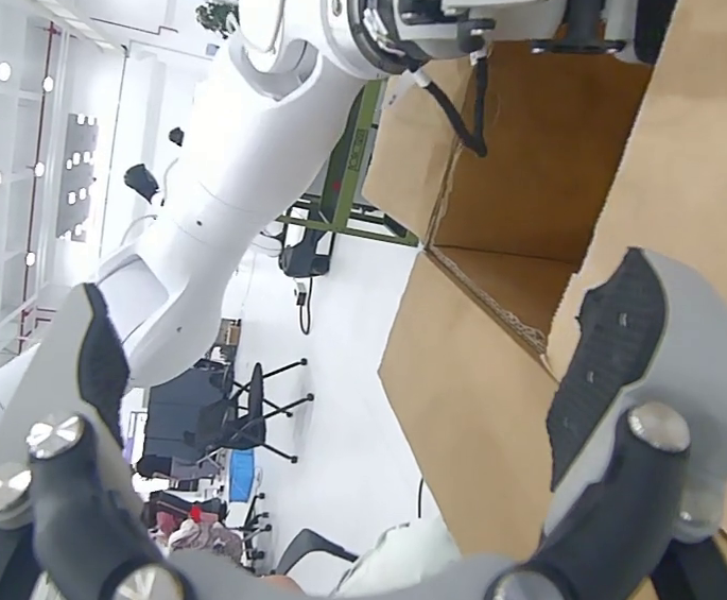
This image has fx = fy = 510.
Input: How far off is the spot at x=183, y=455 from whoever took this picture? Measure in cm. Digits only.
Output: 380.3
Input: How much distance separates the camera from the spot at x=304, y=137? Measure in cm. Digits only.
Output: 34.3
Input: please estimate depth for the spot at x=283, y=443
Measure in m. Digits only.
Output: 3.887
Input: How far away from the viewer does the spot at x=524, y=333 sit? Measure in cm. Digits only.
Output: 29.2
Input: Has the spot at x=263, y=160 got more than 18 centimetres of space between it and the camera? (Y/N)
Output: Y
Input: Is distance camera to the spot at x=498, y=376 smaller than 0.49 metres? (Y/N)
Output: Y
